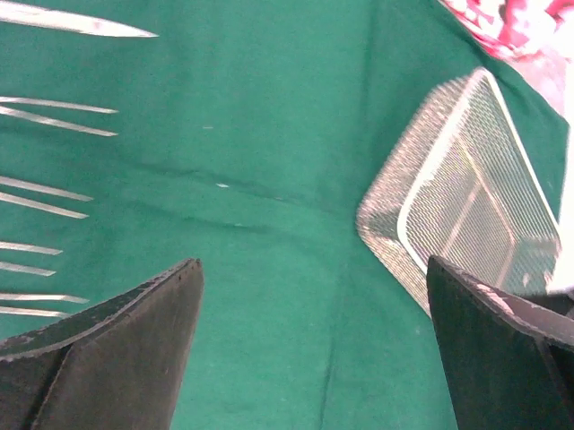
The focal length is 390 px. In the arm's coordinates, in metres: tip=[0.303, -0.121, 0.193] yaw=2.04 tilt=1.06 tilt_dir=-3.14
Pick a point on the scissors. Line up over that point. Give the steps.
Scissors: at (44, 21)
Spot straight below the gripper: (166, 243)
Gap right in the image ≈ -0.077 m
Gap up in the image ≈ 0.142 m
Image right, in the arm's axes = (cos(yaw), sin(yaw)) = (cos(2.04), sin(2.04)) = (-0.452, 0.892)
Image up, in the arm's axes = (-sin(yaw), cos(yaw)) = (-0.892, -0.452)
Move = gap right × image right + gap up × image up = -0.077 × (-0.452, 0.892) + 0.142 × (-0.892, -0.452) = (-0.092, -0.133) m
New position = tip + move = (0.303, -0.121) + (-0.092, -0.133) = (0.211, -0.254) m
Length of the move = √((-0.092)² + (-0.133)²) = 0.162 m
Lined up to begin with (within 0.02 m)? 0.162 ≥ 0.02, so no
